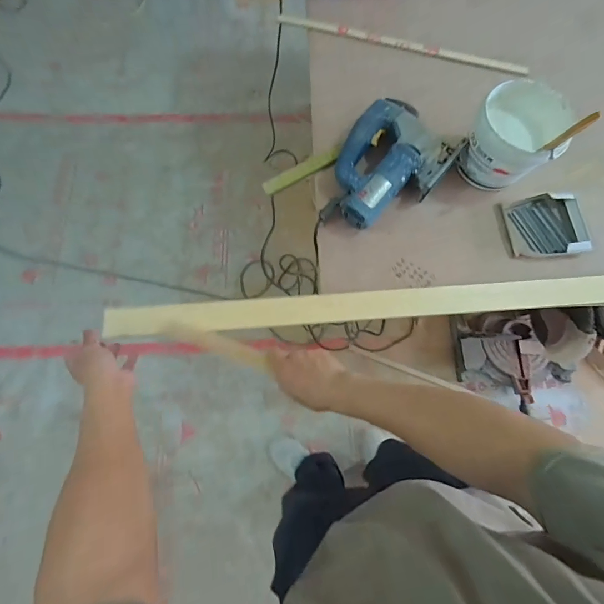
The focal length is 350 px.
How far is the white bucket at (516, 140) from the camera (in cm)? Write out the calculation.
Endpoints: (541, 83), (495, 190)
Actual size ~ 22.7 cm
Size in the image = sqrt((541 - 495)**2 + (190 - 83)**2) = 116 px
Depth = focal length * actual size / size in the image = 350 * 22.7 / 116 = 68.5 cm
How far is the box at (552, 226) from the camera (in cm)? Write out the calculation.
Endpoints: (503, 226), (585, 226)
Actual size ~ 16.3 cm
Size in the image = 585 - 503 = 82 px
Depth = focal length * actual size / size in the image = 350 * 16.3 / 82 = 69.6 cm
